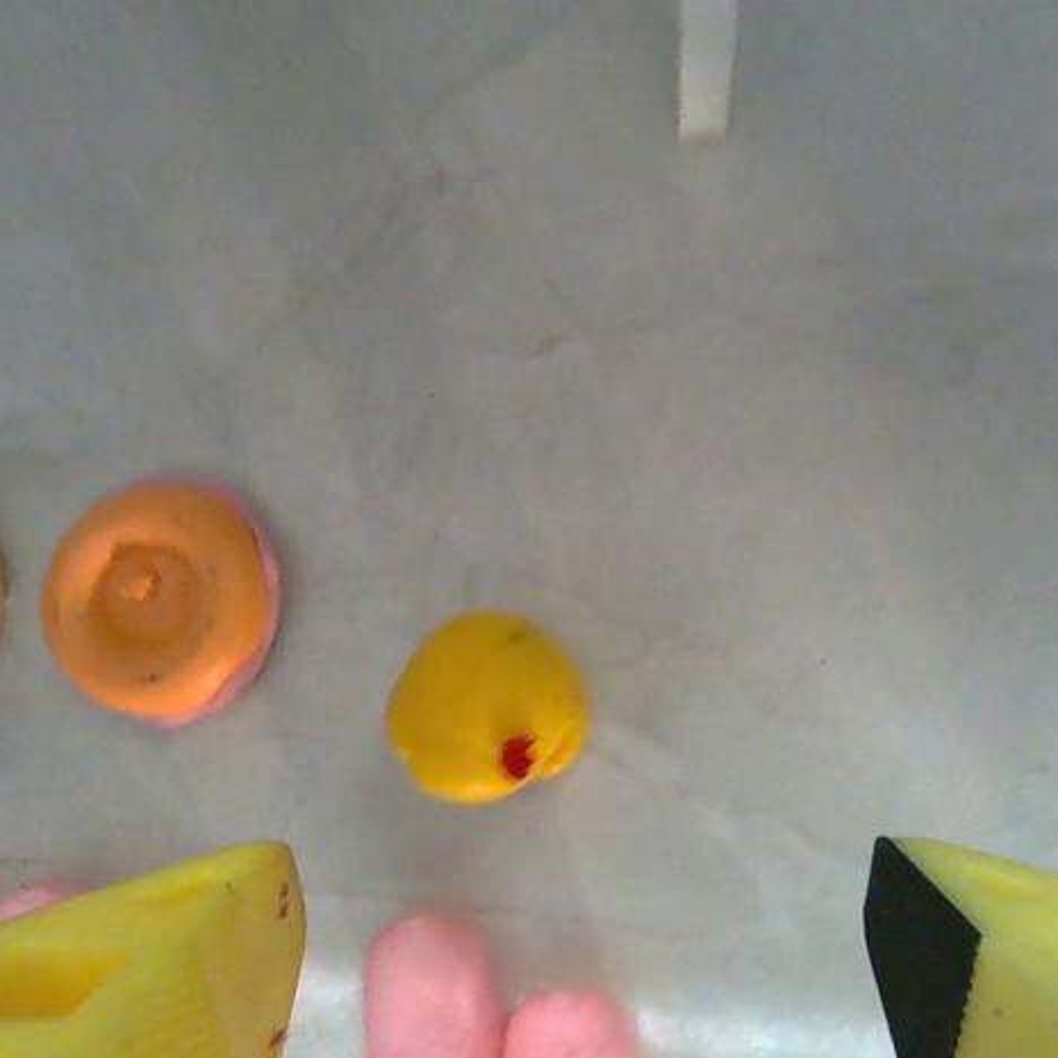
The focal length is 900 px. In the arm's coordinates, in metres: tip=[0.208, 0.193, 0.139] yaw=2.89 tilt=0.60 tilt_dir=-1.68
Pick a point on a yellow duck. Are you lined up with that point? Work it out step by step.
Yellow duck: at (485, 704)
Where the gripper would land if it went straight down: (631, 760)
Gap right in the picture ≈ -0.026 m
Gap up in the picture ≈ 0.015 m
Picture right, in the arm's axes = (cos(yaw), sin(yaw)) = (cos(2.89), sin(2.89)) = (-0.969, 0.249)
Picture up, in the arm's axes = (-sin(yaw), cos(yaw)) = (-0.249, -0.969)
Move = gap right · picture right + gap up · picture up = -0.026 · (-0.969, 0.249) + 0.015 · (-0.249, -0.969) = (0.021, -0.021) m
New position = tip + move = (0.208, 0.193) + (0.021, -0.021) = (0.229, 0.172) m
Distance to move = √(0.021² + (-0.021)²) = 0.030 m
Lined up (within 0.02 m)? 0.030 ≥ 0.02, so no
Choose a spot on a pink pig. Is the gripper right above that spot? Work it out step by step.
Pink pig: at (431, 999)
Where the gripper would land if it went straight down: (631, 760)
Gap right in the picture ≈ -0.045 m
Gap up in the picture ≈ -0.052 m
Picture right, in the arm's axes = (cos(yaw), sin(yaw)) = (cos(2.89), sin(2.89)) = (-0.969, 0.249)
Picture up, in the arm's axes = (-sin(yaw), cos(yaw)) = (-0.249, -0.969)
Move = gap right · picture right + gap up · picture up = -0.045 · (-0.969, 0.249) + (-0.052) · (-0.249, -0.969) = (0.057, 0.039) m
New position = tip + move = (0.208, 0.193) + (0.057, 0.039) = (0.265, 0.232) m
Distance to move = √(0.057² + 0.039²) = 0.069 m
Lined up (within 0.02 m)? 0.069 ≥ 0.02, so no
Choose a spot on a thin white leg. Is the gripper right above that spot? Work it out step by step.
Thin white leg: at (708, 69)
Where the gripper would land if it went straight down: (631, 760)
Gap right in the picture ≈ 0.023 m
Gap up in the picture ≈ 0.167 m
Picture right, in the arm's axes = (cos(yaw), sin(yaw)) = (cos(2.89), sin(2.89)) = (-0.969, 0.249)
Picture up, in the arm's axes = (-sin(yaw), cos(yaw)) = (-0.249, -0.969)
Move = gap right · picture right + gap up · picture up = 0.023 · (-0.969, 0.249) + 0.167 · (-0.249, -0.969) = (-0.064, -0.156) m
New position = tip + move = (0.208, 0.193) + (-0.064, -0.156) = (0.144, 0.037) m
Distance to move = √((-0.064)² + (-0.156)²) = 0.169 m
Lined up (within 0.02 m)? 0.169 ≥ 0.02, so no
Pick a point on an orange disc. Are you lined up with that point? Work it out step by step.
Orange disc: at (162, 579)
Where the gripper would land if it went straight down: (631, 760)
Gap right in the picture ≈ -0.114 m
Gap up in the picture ≈ 0.044 m
Picture right, in the arm's axes = (cos(yaw), sin(yaw)) = (cos(2.89), sin(2.89)) = (-0.969, 0.249)
Picture up, in the arm's axes = (-sin(yaw), cos(yaw)) = (-0.249, -0.969)
Move = gap right · picture right + gap up · picture up = -0.114 · (-0.969, 0.249) + 0.044 · (-0.249, -0.969) = (0.100, -0.071) m
New position = tip + move = (0.208, 0.193) + (0.100, -0.071) = (0.308, 0.122) m
Distance to move = √(0.100² + (-0.071)²) = 0.123 m
Lined up (within 0.02 m)? 0.123 ≥ 0.02, so no
